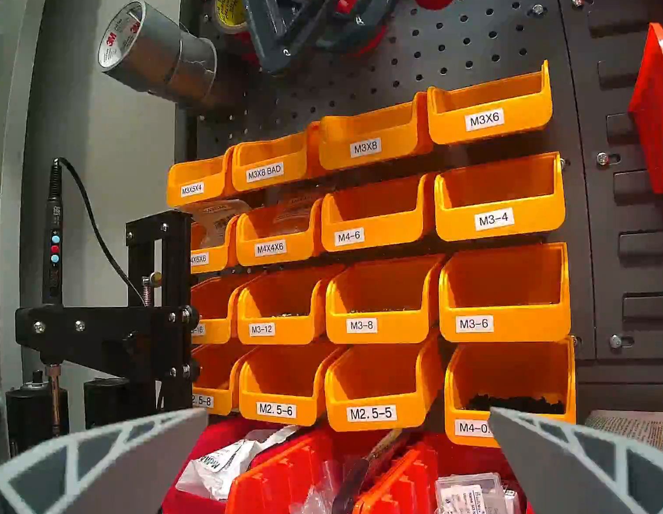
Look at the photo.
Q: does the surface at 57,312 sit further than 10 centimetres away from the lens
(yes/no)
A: yes
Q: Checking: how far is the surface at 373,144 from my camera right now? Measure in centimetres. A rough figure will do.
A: Depth: 36 centimetres.
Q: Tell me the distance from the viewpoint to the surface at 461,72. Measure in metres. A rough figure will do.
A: 0.41 metres from the camera.
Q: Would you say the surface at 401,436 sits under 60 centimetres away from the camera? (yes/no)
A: yes
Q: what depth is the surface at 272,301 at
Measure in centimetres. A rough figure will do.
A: About 44 centimetres.
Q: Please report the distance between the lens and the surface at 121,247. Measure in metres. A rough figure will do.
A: It's 0.80 metres away.
